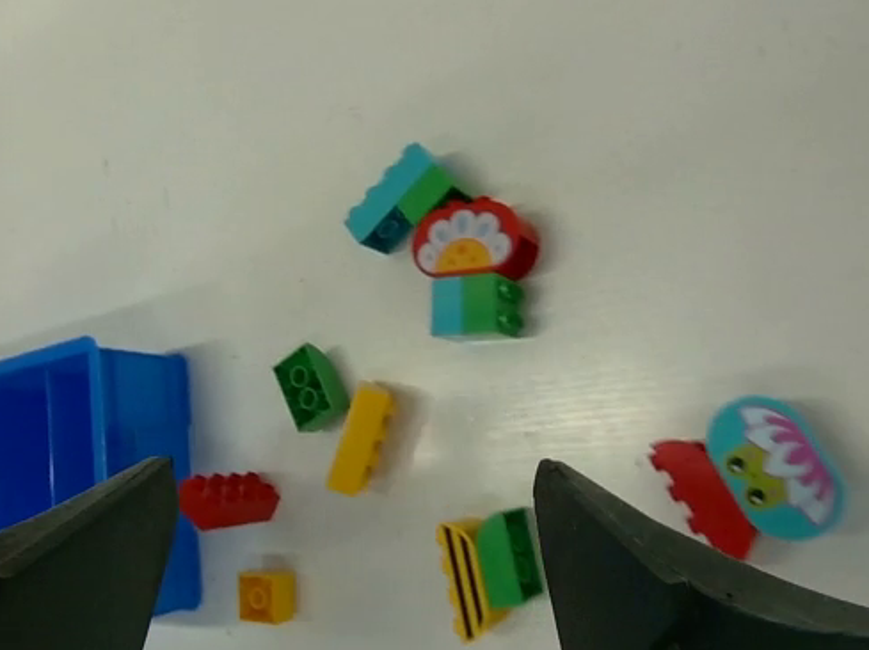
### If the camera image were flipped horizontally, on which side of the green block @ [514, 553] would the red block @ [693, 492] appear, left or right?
left

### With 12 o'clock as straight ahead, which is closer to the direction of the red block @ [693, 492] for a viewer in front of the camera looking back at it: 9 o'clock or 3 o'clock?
9 o'clock

